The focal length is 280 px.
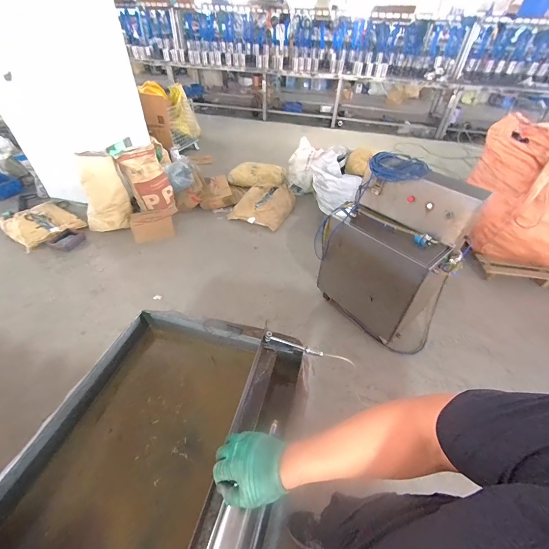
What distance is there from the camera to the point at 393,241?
56.98 inches

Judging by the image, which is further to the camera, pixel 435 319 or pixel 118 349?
pixel 435 319

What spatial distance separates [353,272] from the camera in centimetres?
171.3

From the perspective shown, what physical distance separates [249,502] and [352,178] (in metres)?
2.44

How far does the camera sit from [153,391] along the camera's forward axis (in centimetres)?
89.3

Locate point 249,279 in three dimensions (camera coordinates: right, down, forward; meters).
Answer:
(-0.225, 0.042, 2.448)

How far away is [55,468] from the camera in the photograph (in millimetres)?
700

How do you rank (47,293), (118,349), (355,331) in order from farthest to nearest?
(47,293) → (355,331) → (118,349)

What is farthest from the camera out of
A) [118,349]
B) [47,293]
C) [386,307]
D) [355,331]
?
[47,293]

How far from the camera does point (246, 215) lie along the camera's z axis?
287.8 cm

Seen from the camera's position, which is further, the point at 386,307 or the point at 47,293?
the point at 47,293

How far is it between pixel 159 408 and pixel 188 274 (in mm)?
1561

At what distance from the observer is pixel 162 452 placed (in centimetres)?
79.9

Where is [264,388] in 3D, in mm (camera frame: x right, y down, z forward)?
(-27, 312, 751)

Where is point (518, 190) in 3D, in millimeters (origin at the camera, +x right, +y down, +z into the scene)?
(1889, -647, 2127)

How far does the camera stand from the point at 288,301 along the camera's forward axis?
7.219 feet

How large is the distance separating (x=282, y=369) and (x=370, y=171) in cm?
121.8

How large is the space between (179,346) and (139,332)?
143 mm

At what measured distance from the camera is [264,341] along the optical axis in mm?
819

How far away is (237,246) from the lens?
2.66 meters

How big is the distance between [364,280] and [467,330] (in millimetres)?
907

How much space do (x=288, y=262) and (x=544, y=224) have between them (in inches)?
75.21
